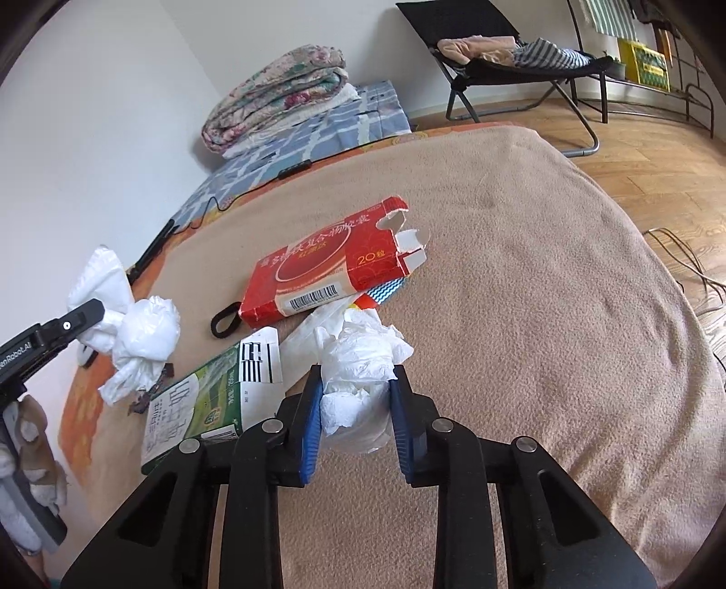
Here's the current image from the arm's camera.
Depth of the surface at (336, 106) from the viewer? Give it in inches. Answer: About 38.0 inches from the camera.
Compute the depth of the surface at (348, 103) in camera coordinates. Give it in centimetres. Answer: Around 93.9 centimetres.
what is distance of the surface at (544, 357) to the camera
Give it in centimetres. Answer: About 12.9 centimetres.
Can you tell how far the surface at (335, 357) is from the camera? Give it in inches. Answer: The surface at (335, 357) sits about 4.6 inches away.
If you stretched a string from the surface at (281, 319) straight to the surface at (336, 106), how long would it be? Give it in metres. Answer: Straight line: 1.126 metres.
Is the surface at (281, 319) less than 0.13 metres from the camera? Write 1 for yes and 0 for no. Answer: 0
